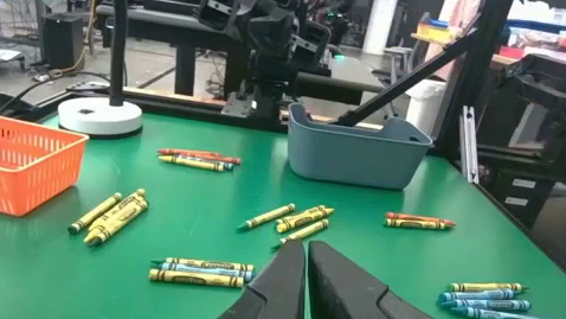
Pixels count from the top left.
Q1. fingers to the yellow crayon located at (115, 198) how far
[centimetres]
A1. roughly 35.7 cm

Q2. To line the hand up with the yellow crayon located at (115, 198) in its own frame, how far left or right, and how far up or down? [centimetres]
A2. 18.2 cm to the left; 9.6 cm down

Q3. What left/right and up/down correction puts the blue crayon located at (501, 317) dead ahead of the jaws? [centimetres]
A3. 19.4 cm to the right; 16.8 cm down

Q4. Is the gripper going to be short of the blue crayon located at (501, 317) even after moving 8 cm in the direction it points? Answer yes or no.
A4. yes

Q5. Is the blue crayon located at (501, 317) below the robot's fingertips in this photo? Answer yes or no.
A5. yes

